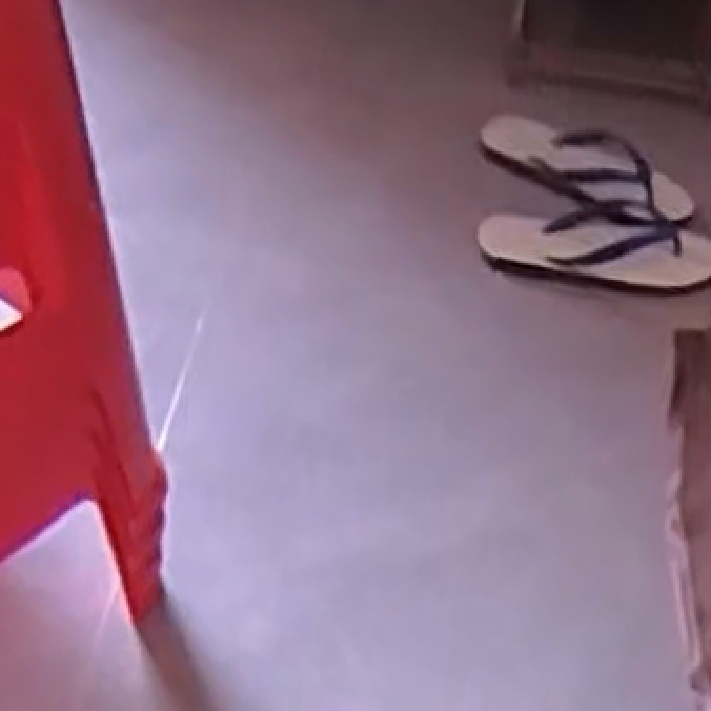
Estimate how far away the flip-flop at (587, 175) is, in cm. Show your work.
Endpoints: (478, 143), (689, 194)
Real span ≈ 24.0 cm
Apparent span = √((689 − 478)² + (194 − 143)²) = 217 px
Focal length ≈ 1600 px
Distance from the camera = focal length × real span / apparent span = 1600 × 24.0 / 217 = 177.0 cm
